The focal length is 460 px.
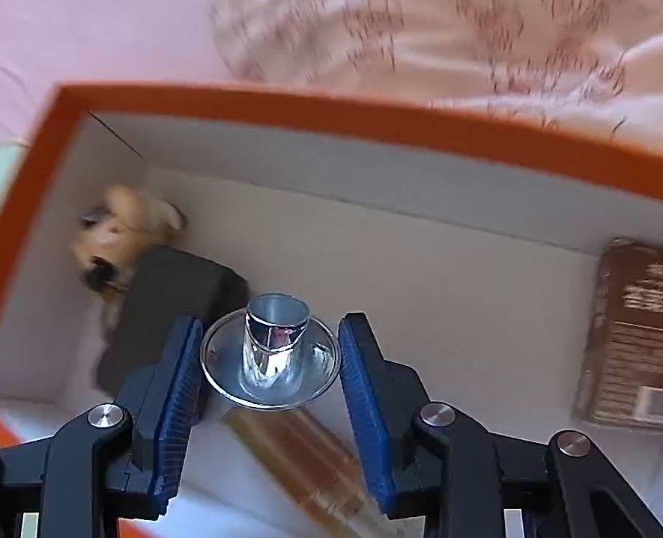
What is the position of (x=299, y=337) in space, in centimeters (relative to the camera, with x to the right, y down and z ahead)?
(-0.8, 1.7, 11.4)

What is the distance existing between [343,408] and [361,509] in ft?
0.12

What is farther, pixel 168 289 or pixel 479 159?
pixel 168 289

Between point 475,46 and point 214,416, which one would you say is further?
point 475,46

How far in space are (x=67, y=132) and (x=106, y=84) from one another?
3.3cm

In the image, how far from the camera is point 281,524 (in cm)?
14.6

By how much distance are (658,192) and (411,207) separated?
85mm

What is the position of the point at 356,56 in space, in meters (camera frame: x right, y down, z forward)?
(0.017, -0.118, 0.240)

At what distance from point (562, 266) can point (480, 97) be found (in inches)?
4.12

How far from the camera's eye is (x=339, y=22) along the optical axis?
244mm

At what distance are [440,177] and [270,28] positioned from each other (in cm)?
23.1

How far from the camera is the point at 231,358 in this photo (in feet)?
0.39

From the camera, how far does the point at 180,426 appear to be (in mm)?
83

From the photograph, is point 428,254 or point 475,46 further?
point 475,46

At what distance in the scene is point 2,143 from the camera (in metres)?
0.57

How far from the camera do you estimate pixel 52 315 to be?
16.3cm

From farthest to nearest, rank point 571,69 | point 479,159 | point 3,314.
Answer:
point 571,69, point 3,314, point 479,159

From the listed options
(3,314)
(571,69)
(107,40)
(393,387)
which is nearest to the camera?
(393,387)

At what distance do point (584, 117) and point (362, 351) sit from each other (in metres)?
0.15

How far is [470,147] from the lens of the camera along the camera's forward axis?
0.11 metres

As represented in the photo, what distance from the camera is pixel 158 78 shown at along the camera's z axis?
0.52 meters

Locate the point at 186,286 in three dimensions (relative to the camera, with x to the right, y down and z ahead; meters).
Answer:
(-0.048, 0.006, 0.149)

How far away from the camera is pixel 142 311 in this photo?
0.15 m
